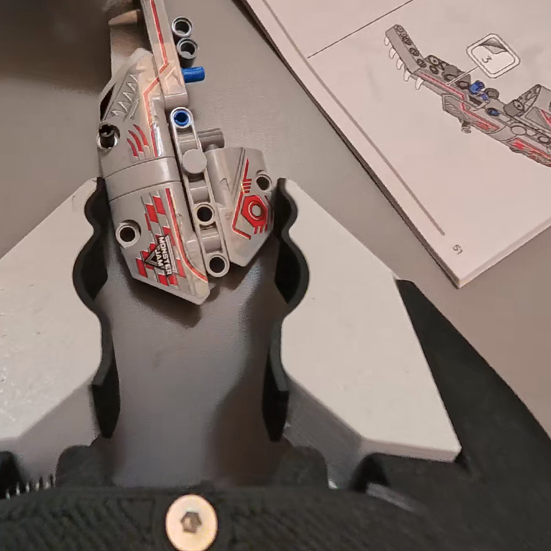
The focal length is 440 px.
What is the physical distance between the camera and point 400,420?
73 millimetres

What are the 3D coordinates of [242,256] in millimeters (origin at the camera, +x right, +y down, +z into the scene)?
(-12, -7, 134)

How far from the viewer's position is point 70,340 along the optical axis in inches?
2.87

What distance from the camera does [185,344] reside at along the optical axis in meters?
0.142

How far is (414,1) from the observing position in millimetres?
178

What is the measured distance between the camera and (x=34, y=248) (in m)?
0.090

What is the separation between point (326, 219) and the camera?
114 millimetres

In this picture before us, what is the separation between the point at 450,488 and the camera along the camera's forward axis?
66mm

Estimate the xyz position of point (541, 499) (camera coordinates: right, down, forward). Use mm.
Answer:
(32, 27, 68)

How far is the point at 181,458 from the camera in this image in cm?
13.8

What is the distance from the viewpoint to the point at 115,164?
0.419ft

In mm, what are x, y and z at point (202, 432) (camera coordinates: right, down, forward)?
(-25, 47, 140)
